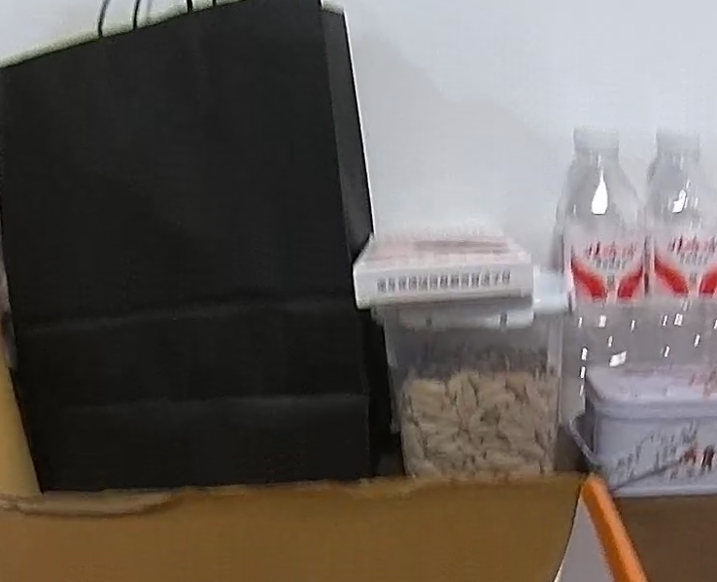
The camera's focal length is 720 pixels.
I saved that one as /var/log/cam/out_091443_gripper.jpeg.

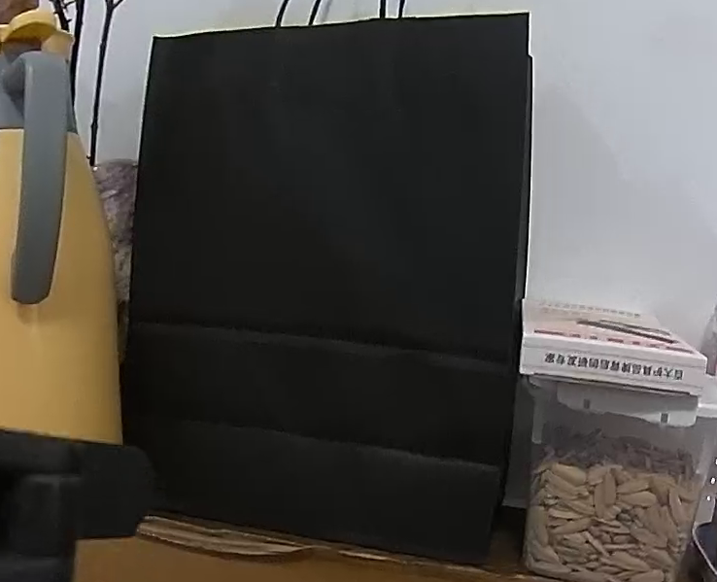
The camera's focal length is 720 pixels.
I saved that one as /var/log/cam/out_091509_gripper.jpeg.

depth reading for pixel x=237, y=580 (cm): 28
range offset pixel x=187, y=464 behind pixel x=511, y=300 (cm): 7
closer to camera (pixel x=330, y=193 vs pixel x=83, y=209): pixel x=83, y=209
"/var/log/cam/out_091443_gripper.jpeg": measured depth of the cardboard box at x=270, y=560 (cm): 31
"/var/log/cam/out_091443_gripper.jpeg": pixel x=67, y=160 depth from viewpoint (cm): 47
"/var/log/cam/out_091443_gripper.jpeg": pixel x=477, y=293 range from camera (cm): 39
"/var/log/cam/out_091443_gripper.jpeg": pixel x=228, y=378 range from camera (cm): 47
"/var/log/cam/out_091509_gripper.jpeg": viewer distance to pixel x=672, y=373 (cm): 34
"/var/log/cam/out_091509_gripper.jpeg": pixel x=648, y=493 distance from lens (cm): 37
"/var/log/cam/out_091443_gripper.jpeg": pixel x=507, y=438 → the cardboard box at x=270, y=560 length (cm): 18
